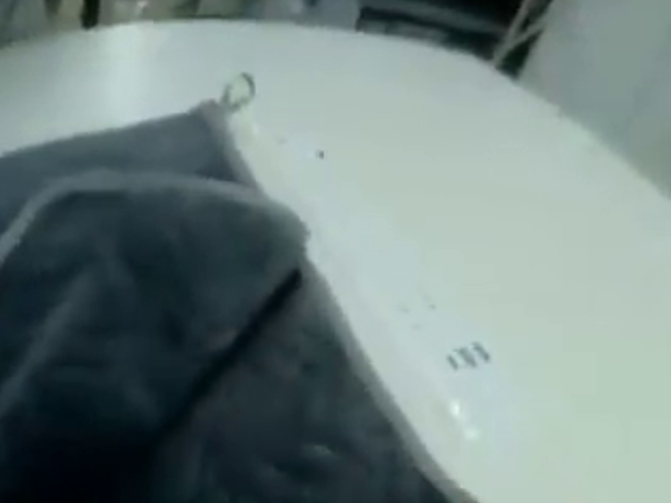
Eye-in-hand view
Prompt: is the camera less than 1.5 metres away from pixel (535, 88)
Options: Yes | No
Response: No

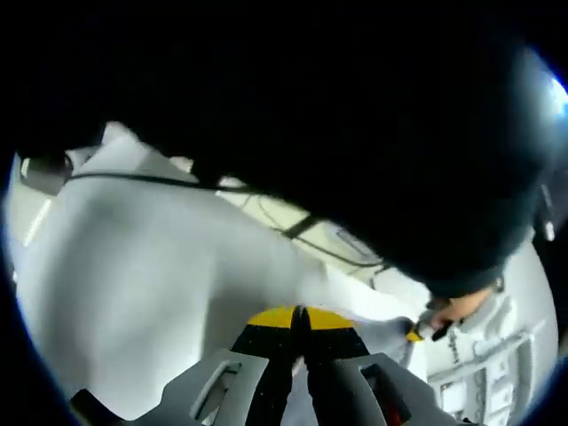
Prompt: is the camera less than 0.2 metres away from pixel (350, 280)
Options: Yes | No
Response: No

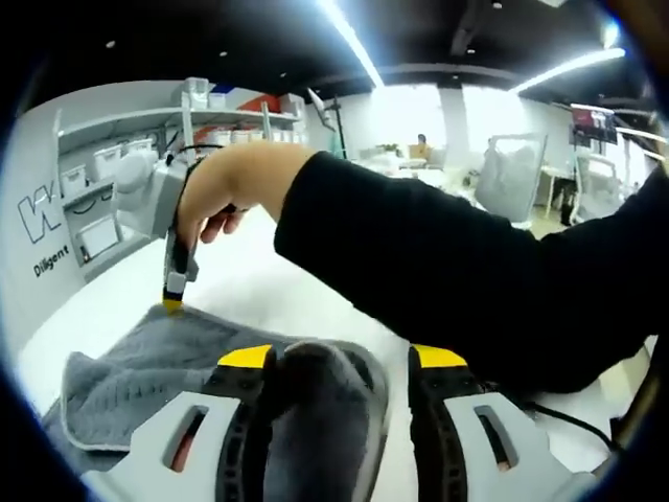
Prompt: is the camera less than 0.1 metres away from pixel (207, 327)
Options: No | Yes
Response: No

